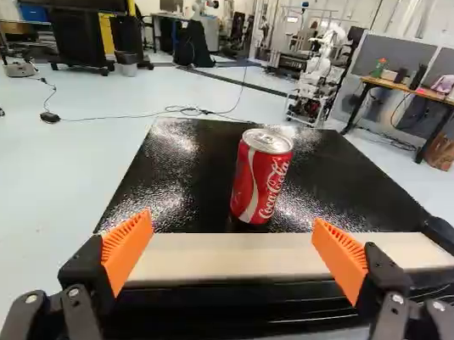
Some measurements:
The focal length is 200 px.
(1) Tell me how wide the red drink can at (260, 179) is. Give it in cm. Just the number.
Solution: 5.0
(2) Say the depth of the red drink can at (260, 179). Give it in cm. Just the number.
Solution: 21.1
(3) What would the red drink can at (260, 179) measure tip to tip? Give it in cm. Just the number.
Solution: 11.2
